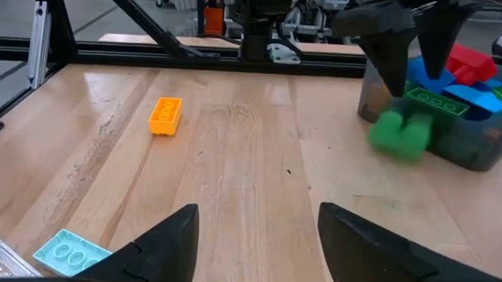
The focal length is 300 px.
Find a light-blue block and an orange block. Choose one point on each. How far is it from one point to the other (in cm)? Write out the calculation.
Light-blue block: at (483, 99), depth ≈ 35.2 cm
Orange block: at (164, 120), depth ≈ 38.5 cm
Offset in the image plane ≈ 38.2 cm
Depth offset = 38.5 − 35.2 = 3.3 cm
Total distance = √(offset in the image plane² + depth offset²) = √(38.2² + 3.3²) = 38.3 cm
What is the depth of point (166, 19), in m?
3.29
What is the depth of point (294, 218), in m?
0.30
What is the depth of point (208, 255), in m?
0.26
